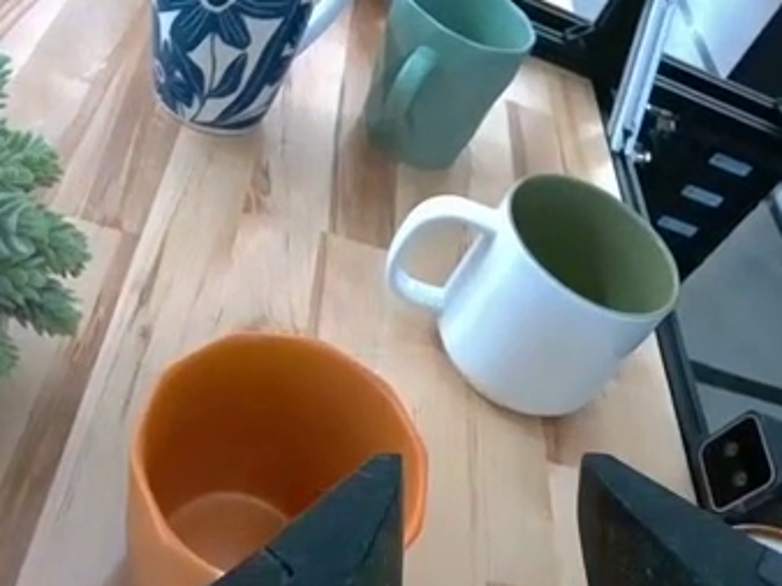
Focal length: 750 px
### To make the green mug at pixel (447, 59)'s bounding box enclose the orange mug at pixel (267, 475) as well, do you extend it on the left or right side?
Left.

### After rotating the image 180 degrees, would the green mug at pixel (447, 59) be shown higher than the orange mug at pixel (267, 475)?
No.

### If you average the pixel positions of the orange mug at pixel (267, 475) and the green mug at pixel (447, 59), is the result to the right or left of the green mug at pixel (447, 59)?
Left.

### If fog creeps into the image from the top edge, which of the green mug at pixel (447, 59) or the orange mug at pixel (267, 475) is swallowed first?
The green mug.

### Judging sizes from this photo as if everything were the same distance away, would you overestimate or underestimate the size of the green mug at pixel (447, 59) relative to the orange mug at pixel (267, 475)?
Underestimate.

